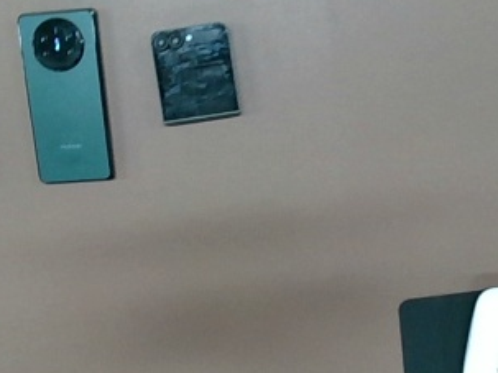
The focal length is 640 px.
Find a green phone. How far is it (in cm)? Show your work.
Pixel: (59, 40)
Opposite edges: (56, 12), (76, 181)
Apparent span = sqrt((76 - 56)^2 + (181 - 12)^2) = 170 px
True span ≈ 15.5 cm
Distance from the camera = focal length * true span / apparent span = 640 * 15.5 / 170 = 58.4 cm
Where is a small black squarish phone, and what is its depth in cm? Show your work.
Pixel: (191, 56)
Opposite edges: (188, 26), (202, 120)
Apparent span = sqrt((202 - 188)^2 + (120 - 26)^2) = 95 px
True span ≈ 8.5 cm
Distance from the camera = focal length * true span / apparent span = 640 * 8.5 / 95 = 57.3 cm
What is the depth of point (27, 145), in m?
0.61
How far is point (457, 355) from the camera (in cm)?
64.0
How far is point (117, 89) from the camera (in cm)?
59.5
